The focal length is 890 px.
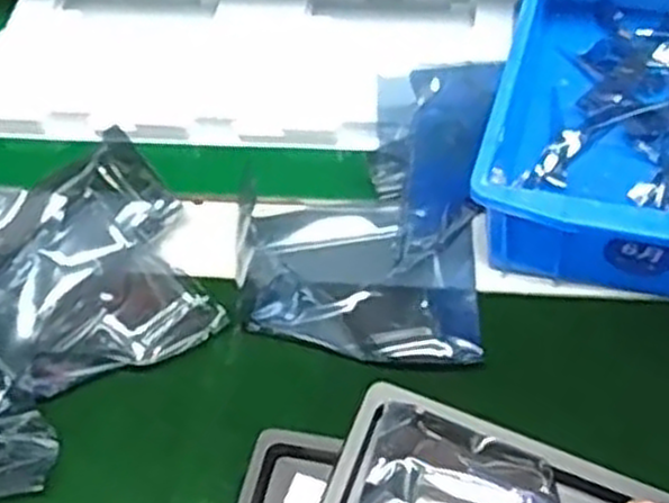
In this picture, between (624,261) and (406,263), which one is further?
(406,263)

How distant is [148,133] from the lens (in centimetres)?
45.9

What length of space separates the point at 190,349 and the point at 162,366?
0.013 meters

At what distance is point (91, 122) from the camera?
0.462m

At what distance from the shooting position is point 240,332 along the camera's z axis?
391 millimetres

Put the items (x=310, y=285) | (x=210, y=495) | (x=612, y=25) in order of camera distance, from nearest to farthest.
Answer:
(x=210, y=495) → (x=310, y=285) → (x=612, y=25)

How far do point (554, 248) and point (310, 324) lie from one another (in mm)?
108

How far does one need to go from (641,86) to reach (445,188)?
11.8 cm

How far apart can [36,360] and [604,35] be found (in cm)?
31.4

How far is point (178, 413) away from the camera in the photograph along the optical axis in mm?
375

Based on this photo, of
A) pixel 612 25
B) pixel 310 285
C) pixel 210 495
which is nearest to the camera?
pixel 210 495

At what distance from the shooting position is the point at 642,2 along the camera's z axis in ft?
1.498

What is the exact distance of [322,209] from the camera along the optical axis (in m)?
0.425

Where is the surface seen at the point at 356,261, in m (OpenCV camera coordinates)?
(0.010, 0.005, 0.402)

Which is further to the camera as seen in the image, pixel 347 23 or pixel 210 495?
pixel 347 23

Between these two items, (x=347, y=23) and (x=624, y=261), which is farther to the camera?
(x=347, y=23)

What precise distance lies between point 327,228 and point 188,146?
9.5 centimetres

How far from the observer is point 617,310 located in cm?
37.6

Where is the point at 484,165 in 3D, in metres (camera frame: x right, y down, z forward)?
(0.058, -0.033, 0.345)

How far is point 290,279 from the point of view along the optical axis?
39.9 cm

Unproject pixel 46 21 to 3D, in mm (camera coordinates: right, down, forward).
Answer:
(-154, -124, 505)

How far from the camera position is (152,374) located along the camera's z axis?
38.5 centimetres
